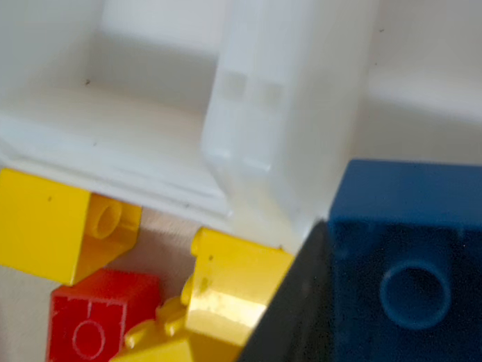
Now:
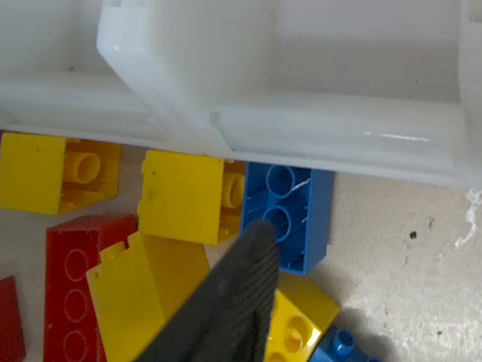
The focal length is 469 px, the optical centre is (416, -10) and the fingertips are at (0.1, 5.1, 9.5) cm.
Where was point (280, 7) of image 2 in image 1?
[373, 62]
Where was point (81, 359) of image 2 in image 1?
out of view
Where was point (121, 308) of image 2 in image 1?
out of view
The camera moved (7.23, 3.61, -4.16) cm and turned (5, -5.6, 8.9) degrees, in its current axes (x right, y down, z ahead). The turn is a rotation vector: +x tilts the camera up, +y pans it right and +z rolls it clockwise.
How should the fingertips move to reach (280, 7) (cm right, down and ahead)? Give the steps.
Same point in image 1: (373, 62)
Lens distortion: small
Without the rotation = (373, 62) rotated by (-5, 5.6, -8.9) degrees = (433, 106)
Disparity in x = 433 − 280 = 153 px
Pixels from centre = 433 − 416 = 17 px
Depth = (focal length × move right − pixels from centre × move ahead) / disparity = (469 × 7.23 − 17 × (-4.16)) / 153 = (3390.87 − (-70.72)) / 153 = 3461.59 / 153 = 22.6 cm
Right of the camera = (x − centre x) × depth / focal length = (280 − 416) × 22.6 / 469 = -6.6 cm
Down from the camera = (y − centre y) × depth / focal length = (7 − (-10)) × 22.6 / 469 = 0.8 cm
Offset = (right, down, depth) − fingertips = (-6.6, 0.8, 22.6) − (0.1, 5.1, 9.5) = (-6.7, -4.3, 13.1) cm
Between the fingers? no
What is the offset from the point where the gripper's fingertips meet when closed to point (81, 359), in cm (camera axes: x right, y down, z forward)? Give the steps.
Same point in image 1: out of view, so can't triangulate
Depth ≈ 21.1 cm
Right of the camera ≈ -15.1 cm
Down from the camera ≈ 15.6 cm
Offset = (right, down, depth) − fingertips = (-15.1, 15.6, 21.1) − (0.1, 5.1, 9.5) = (-15.2, 10.5, 11.6) cm
Between the fingers? no
